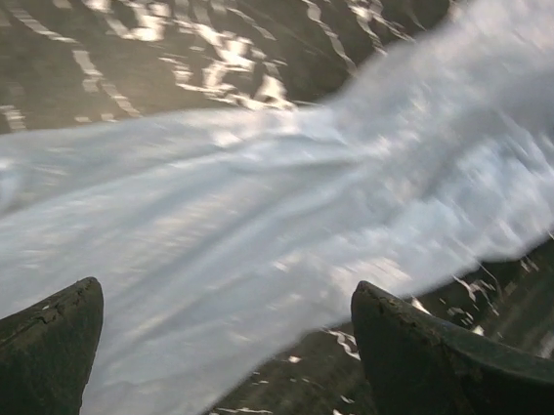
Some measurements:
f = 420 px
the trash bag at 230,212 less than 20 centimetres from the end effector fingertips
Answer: yes
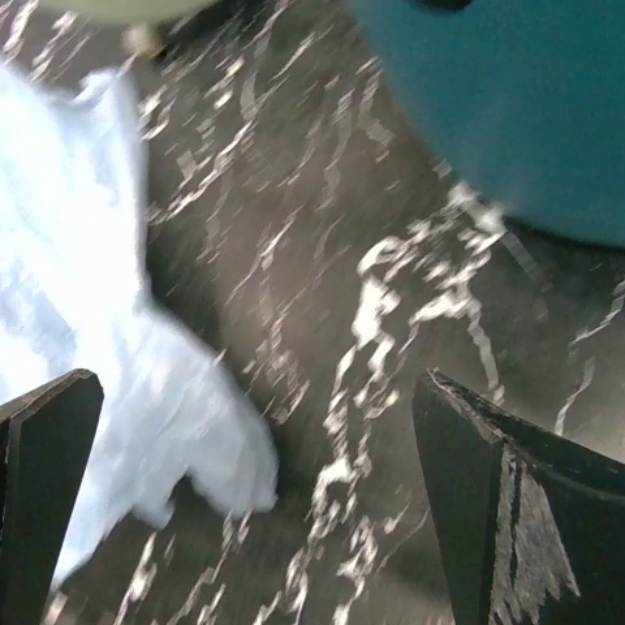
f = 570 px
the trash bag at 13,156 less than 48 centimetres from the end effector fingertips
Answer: yes
